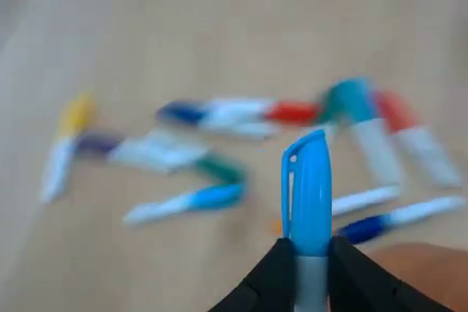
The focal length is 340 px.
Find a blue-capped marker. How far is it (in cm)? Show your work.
Pixel: (216, 197)
Endpoints: (126, 215), (243, 192)
Span in the image = sqrt((243 - 126)**2 + (215 - 192)**2) = 119 px
Real span ~ 9.6 cm
Depth = focal length * real span / span in the image = 340 * 9.6 / 119 = 27.4 cm
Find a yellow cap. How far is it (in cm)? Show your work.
Pixel: (79, 111)
Endpoints: (59, 134), (92, 101)
Span in the image = sqrt((92 - 59)**2 + (134 - 101)**2) = 47 px
Real span ~ 3.9 cm
Depth = focal length * real span / span in the image = 340 * 3.9 / 47 = 28.2 cm
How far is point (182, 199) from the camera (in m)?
0.261
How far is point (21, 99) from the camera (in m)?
0.298
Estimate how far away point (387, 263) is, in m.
0.240
